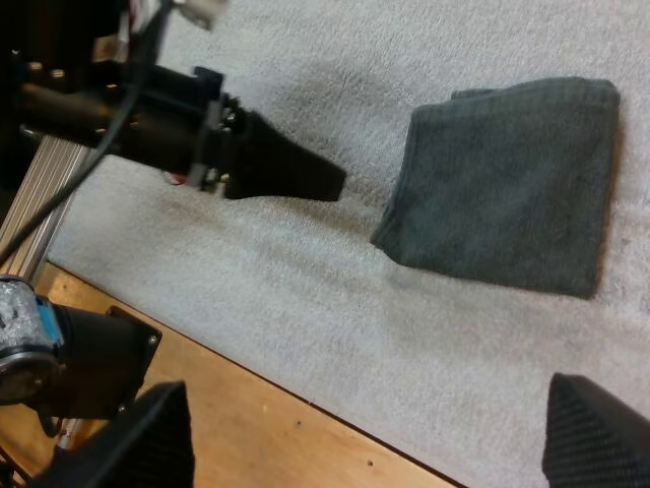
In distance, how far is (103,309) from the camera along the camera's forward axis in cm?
65.4

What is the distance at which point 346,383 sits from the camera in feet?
1.606

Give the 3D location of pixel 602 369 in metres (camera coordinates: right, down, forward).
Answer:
(0.176, 0.076, 0.407)

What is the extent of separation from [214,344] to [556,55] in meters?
0.371

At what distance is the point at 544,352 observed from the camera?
42.7 centimetres

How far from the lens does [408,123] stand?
52.1 cm

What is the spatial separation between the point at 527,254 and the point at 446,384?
11.0 centimetres

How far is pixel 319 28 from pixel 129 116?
1.030 feet

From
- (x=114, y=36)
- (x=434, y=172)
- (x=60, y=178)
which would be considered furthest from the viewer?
(x=60, y=178)

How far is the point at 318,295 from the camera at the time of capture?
52.4 cm

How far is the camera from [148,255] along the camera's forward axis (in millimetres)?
640

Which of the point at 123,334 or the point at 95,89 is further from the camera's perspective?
the point at 123,334

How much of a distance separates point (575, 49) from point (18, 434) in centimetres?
64.8

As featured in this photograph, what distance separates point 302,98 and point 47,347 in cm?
31.2

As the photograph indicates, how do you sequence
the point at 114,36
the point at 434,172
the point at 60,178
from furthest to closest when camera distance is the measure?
the point at 60,178 > the point at 434,172 > the point at 114,36

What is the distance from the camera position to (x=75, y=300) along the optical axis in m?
0.679

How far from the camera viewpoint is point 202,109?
366 millimetres

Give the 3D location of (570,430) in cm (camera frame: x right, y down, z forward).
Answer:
(3.9, 2.9, 10.3)

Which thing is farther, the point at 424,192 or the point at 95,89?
the point at 424,192

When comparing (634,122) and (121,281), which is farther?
(121,281)

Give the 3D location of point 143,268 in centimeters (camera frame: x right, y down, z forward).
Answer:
(-19.4, 1.6, 63.8)

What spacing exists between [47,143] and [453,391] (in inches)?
23.35

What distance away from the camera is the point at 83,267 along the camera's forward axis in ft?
2.249
